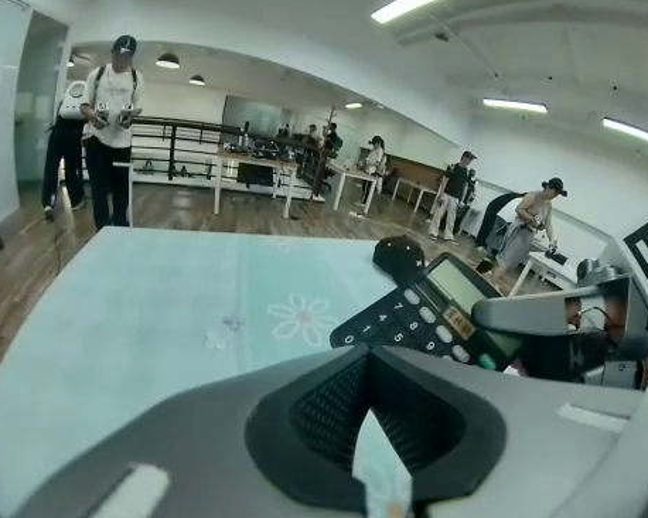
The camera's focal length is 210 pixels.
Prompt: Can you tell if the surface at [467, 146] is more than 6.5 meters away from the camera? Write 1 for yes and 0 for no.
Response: 0

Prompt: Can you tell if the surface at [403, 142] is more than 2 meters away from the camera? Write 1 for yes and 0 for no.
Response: 1

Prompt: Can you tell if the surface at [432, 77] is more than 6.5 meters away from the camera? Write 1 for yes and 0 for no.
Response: 0

